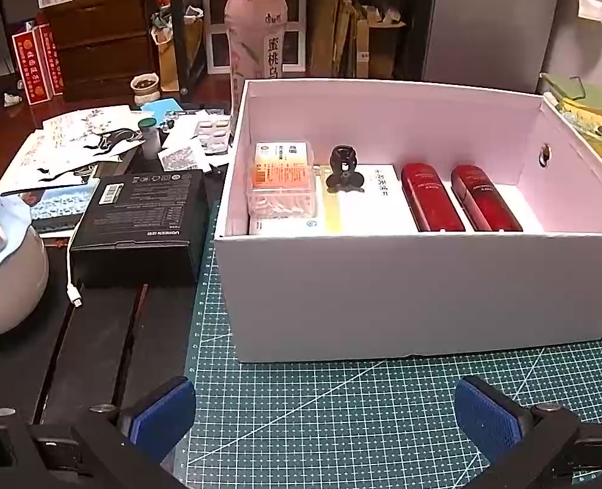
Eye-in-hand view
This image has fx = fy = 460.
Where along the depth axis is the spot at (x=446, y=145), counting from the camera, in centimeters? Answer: Its depth is about 42.4 cm.
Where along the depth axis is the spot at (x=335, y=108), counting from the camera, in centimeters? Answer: Its depth is about 40.0 cm.
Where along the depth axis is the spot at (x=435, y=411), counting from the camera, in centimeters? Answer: Its depth is about 27.1 cm.
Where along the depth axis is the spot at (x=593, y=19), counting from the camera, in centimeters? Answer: Its depth is about 114.2 cm.
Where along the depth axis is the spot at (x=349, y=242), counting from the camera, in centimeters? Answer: Its depth is about 22.9 cm.
